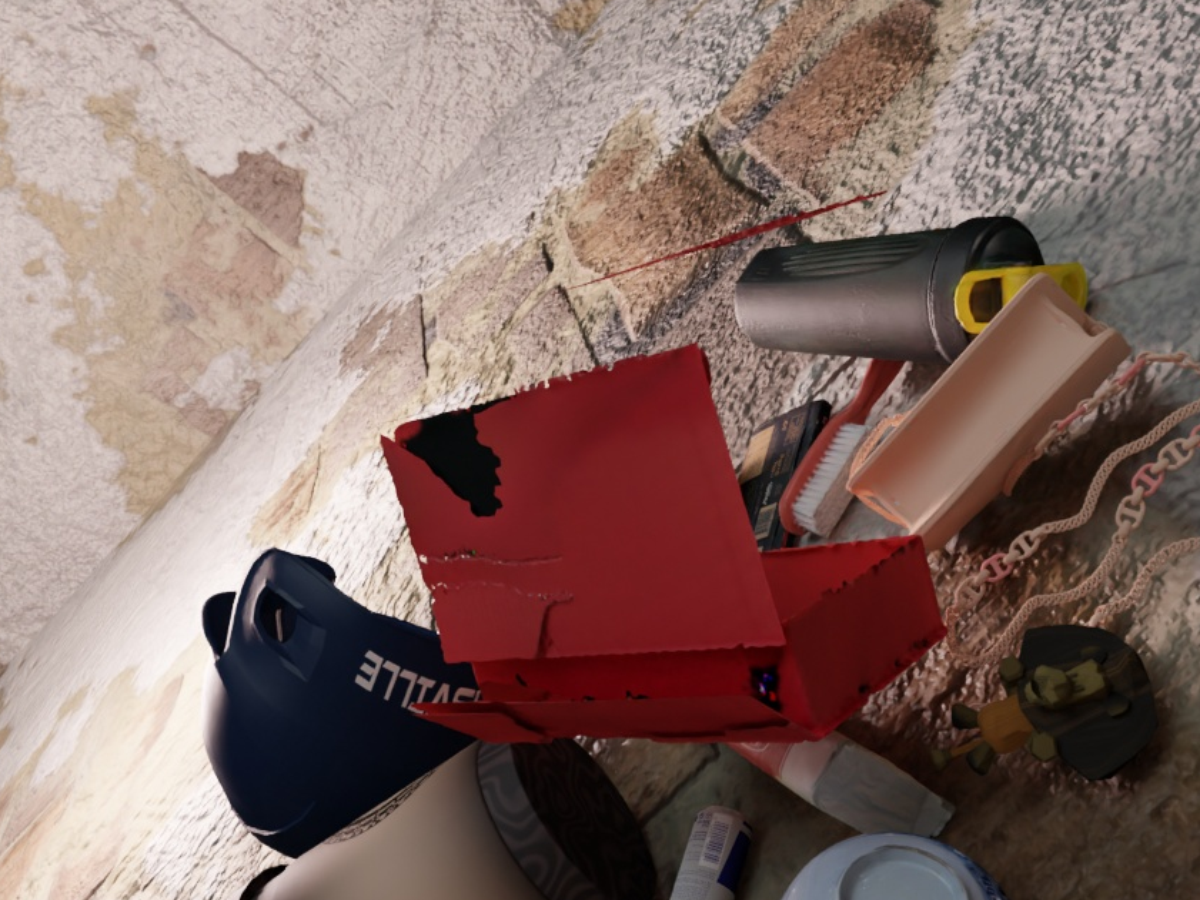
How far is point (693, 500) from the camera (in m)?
0.909
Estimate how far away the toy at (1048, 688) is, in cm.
58.1
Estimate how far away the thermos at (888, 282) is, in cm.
83.7
